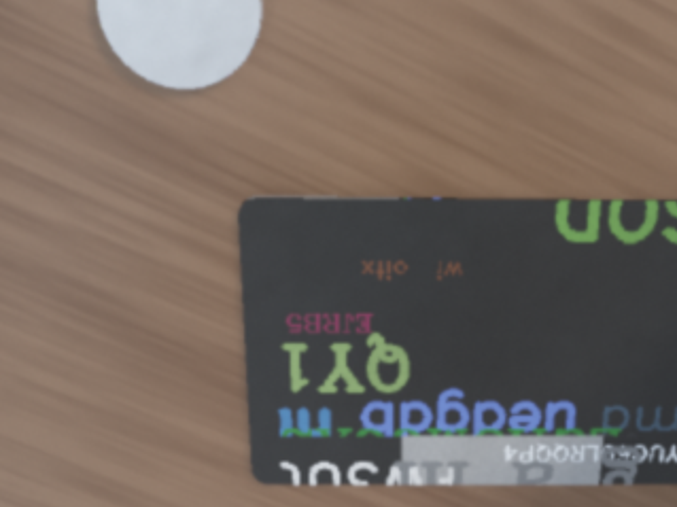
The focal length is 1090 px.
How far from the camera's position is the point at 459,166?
177mm

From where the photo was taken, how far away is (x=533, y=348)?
0.611 ft

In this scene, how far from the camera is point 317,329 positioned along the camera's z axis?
7.35 inches

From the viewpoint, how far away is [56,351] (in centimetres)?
19.1

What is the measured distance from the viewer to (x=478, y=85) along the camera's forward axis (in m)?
0.173

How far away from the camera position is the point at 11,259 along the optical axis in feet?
0.609

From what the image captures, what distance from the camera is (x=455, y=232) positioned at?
0.180 metres

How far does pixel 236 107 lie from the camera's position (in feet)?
0.577

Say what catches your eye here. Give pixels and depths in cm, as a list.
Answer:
- card [491, 338]: 18.6 cm
- coin [179, 3]: 16.9 cm
